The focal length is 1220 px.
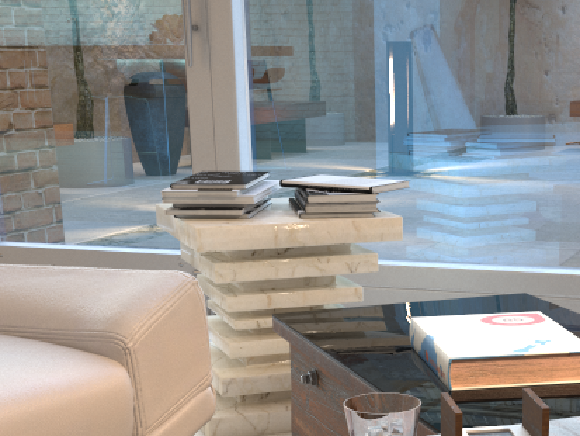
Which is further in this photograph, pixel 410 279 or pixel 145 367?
pixel 410 279

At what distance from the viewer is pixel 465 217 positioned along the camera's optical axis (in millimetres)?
3881

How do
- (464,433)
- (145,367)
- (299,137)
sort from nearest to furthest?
(464,433) → (145,367) → (299,137)

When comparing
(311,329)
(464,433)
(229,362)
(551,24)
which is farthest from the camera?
(551,24)

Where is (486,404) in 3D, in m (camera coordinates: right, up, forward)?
(0.30, -0.29, 1.88)

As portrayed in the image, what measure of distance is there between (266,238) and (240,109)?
1304mm

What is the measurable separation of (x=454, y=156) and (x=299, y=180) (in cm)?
92

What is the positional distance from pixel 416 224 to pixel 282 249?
1.05 m

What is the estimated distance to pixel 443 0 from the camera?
12.6ft

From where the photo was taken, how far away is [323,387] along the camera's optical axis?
2403mm

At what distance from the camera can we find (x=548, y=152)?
375 centimetres

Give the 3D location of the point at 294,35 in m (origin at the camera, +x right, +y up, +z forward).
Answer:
(0.02, 0.56, 4.04)

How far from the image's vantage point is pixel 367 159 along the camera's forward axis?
13.1 feet

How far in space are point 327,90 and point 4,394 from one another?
241 centimetres

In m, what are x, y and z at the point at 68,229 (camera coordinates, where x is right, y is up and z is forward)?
(-0.77, -0.06, 4.49)

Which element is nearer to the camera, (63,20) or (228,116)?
(228,116)

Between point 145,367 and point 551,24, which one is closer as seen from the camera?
point 145,367

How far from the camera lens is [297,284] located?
304 cm

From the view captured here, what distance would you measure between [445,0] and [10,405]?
2434mm

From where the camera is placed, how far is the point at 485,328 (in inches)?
85.5

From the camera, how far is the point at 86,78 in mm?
4369

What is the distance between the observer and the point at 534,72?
374 centimetres

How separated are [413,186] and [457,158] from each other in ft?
0.56
